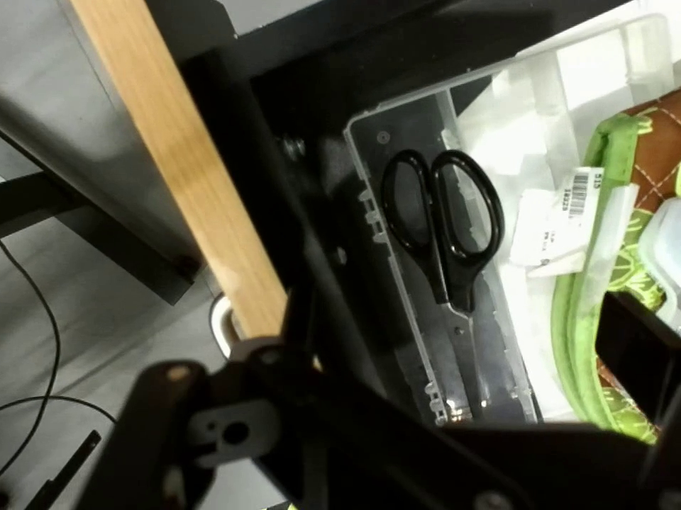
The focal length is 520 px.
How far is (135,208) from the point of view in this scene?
1.058 m

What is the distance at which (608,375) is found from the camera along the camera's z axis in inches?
8.21

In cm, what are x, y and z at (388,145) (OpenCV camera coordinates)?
(2.1, -4.9, 23.0)

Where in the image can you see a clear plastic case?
(406, 123)

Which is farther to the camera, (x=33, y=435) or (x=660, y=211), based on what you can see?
(x=33, y=435)

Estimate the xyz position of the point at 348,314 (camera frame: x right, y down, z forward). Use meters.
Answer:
(0.003, 0.022, 0.197)

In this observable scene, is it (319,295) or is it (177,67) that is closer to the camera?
(177,67)

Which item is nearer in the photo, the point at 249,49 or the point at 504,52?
the point at 249,49

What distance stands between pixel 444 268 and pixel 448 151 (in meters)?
0.056

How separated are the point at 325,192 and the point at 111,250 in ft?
2.847

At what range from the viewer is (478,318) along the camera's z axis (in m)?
0.245

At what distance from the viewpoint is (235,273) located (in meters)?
0.171

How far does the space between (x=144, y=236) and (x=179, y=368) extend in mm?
1031

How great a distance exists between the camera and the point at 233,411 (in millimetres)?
111

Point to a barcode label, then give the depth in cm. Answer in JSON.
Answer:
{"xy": [562, 219], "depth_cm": 20.0}

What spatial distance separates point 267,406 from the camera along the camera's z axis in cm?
10.9

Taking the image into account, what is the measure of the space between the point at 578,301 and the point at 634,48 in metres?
0.118

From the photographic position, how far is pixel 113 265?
1.106 m

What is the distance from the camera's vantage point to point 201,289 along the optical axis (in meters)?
1.113
